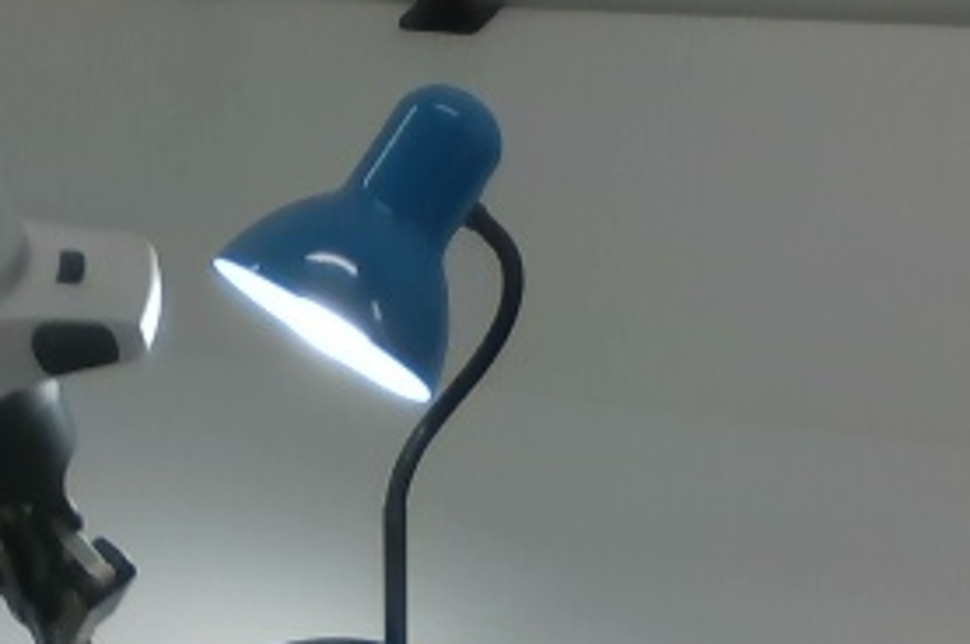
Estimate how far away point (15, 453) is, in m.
0.843
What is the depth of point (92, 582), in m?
0.864
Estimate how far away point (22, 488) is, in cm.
85.1
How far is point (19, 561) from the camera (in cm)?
88.9
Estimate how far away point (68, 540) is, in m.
0.870
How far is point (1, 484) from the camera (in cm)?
84.7
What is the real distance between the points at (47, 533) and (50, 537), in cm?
0.2
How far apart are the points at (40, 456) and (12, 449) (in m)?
0.015
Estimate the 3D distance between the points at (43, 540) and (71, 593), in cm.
2.5
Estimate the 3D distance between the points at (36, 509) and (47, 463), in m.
0.020
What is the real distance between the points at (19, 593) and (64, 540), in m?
0.046
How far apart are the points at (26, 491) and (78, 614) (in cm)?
6.1
